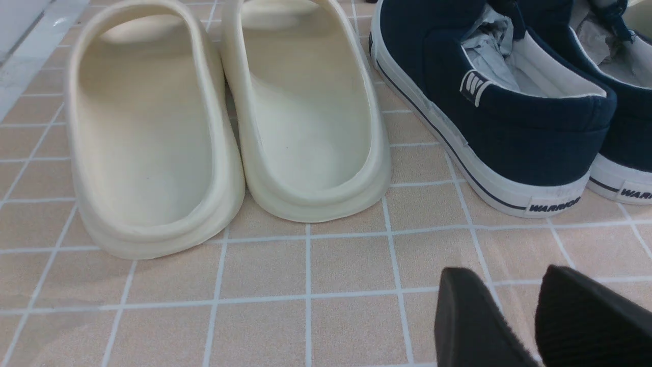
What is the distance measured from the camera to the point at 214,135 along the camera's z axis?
27.2 centimetres

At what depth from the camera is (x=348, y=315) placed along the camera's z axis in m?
0.230

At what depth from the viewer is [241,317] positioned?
230 mm

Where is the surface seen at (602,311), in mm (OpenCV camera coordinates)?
(57, 25, 95)

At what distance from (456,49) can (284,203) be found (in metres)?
0.145

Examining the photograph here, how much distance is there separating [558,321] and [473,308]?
2.4 centimetres

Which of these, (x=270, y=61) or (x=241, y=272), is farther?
(x=270, y=61)

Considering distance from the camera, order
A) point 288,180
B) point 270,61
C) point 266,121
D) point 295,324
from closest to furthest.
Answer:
point 295,324, point 288,180, point 266,121, point 270,61

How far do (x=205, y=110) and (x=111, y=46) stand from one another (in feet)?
0.368

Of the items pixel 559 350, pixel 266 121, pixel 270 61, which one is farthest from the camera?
pixel 270 61

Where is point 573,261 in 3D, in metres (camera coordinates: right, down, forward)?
(0.133, 0.039, 0.252)

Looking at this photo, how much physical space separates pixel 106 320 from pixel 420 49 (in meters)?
0.254

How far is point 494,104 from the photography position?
0.825 ft

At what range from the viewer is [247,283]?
244 mm

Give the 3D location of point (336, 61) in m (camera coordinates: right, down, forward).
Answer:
(0.006, -0.098, 0.354)

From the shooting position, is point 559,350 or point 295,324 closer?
point 559,350

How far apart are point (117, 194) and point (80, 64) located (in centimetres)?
9.4

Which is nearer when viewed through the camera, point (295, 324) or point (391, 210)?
point (295, 324)

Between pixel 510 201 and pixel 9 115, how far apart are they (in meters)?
0.364

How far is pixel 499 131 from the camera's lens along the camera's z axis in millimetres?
255

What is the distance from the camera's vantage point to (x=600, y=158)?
0.278 metres

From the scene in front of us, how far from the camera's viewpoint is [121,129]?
30.4 cm

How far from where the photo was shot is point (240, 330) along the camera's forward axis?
8.88 inches
